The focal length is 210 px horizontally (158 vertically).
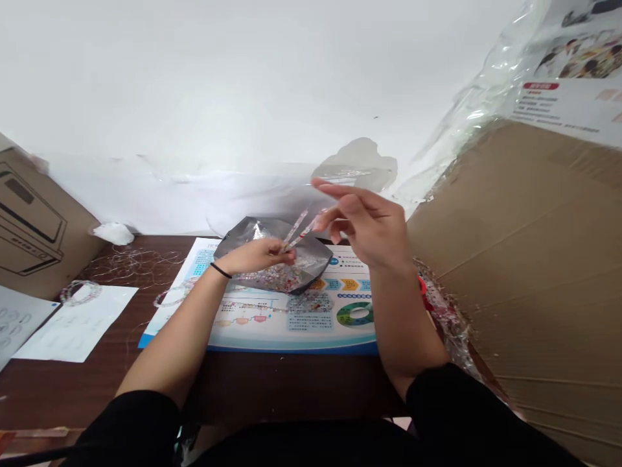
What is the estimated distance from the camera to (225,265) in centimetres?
28.6

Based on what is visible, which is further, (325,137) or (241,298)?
(241,298)

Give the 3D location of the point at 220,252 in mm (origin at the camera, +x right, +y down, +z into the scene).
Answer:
(-183, 52, 404)

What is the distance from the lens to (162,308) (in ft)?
1.153

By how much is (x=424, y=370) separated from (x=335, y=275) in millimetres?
231

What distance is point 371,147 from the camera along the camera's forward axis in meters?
0.321

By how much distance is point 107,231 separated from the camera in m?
0.414

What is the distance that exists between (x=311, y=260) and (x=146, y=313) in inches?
12.97

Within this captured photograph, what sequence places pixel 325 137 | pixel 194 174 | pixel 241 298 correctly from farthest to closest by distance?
pixel 241 298 > pixel 194 174 > pixel 325 137

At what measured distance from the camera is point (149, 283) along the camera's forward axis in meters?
0.388

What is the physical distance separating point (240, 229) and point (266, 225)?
0.077 meters

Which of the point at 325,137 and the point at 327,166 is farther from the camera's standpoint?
the point at 327,166

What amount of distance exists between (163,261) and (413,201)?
0.554 metres

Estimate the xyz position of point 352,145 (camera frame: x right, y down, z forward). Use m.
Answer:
(0.062, -0.175, 0.316)

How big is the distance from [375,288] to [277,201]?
0.857 feet

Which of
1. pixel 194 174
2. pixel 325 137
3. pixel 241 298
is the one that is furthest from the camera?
pixel 241 298

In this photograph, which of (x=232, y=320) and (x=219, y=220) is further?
(x=219, y=220)

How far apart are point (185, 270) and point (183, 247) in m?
0.084

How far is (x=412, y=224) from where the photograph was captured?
0.477m

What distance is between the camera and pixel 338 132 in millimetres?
300

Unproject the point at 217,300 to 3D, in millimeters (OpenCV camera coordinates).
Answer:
(-131, 124, 280)

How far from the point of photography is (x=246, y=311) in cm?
36.7

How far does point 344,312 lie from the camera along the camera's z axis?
1.273ft
